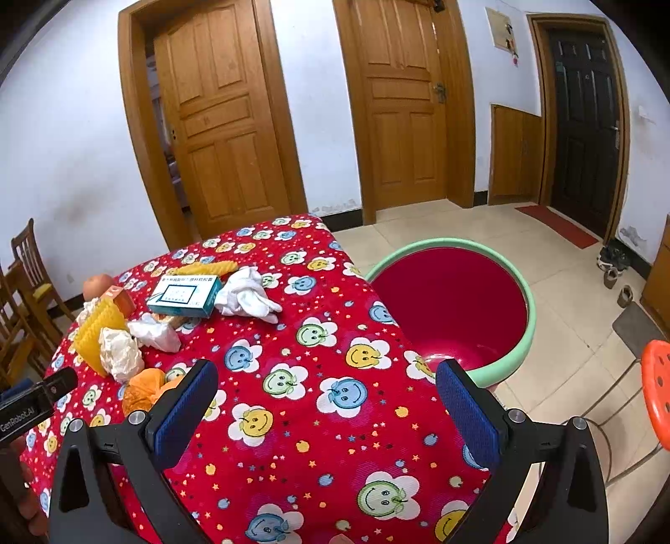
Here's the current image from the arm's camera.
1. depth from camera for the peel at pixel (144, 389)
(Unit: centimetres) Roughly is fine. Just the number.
17
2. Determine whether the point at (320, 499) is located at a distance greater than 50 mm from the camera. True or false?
True
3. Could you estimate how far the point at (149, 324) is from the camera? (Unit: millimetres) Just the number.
229
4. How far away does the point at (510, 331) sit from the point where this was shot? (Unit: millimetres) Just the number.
295
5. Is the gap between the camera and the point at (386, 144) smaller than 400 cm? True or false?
True
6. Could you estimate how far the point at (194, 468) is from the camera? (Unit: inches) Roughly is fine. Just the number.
5
